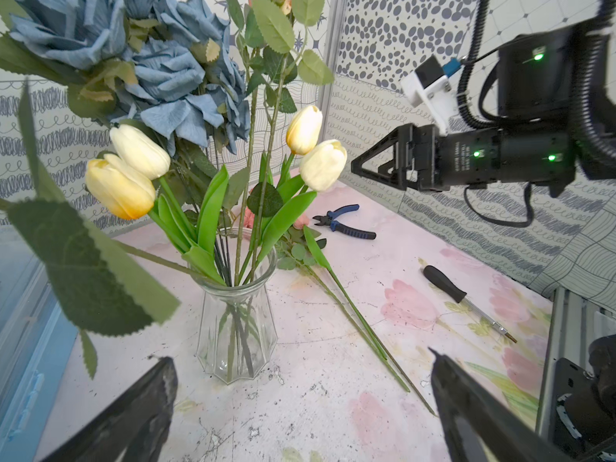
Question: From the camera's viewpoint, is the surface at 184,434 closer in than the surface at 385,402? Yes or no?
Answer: yes

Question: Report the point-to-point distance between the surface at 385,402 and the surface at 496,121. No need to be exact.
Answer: approximately 14 in

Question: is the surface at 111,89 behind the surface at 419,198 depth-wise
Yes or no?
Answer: no

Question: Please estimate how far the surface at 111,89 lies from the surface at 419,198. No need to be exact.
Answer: approximately 28 in

